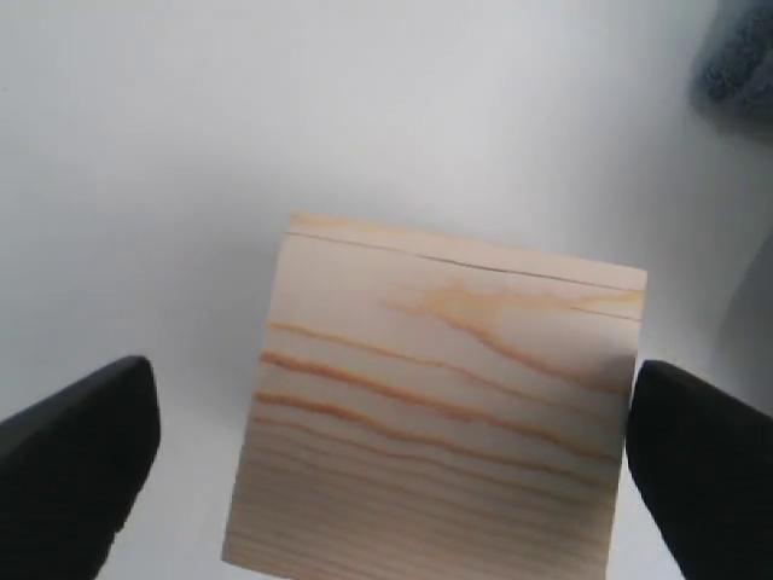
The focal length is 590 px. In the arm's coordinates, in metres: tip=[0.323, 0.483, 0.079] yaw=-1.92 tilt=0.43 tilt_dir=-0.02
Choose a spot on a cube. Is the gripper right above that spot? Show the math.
Cube: pixel (447, 399)
Going straight down, the gripper lands at: (393, 433)
Gap right in the picture ≈ 0.011 m
Gap up in the picture ≈ 0.008 m
Picture right, in the arm's axes = (cos(yaw), sin(yaw)) = (cos(-1.92), sin(-1.92)) = (-0.342, -0.940)
Picture up, in the arm's axes = (-sin(yaw), cos(yaw)) = (0.940, -0.342)
Move = gap right × picture right + gap up × picture up = 0.011 × (-0.342, -0.940) + 0.008 × (0.940, -0.342) = (0.004, -0.013) m
New position = tip + move = (0.323, 0.483) + (0.004, -0.013) = (0.327, 0.470) m
Length of the move = √(0.004² + (-0.013)²) = 0.014 m
Lined up (within 0.02 m)? 0.014 < 0.02, so yes
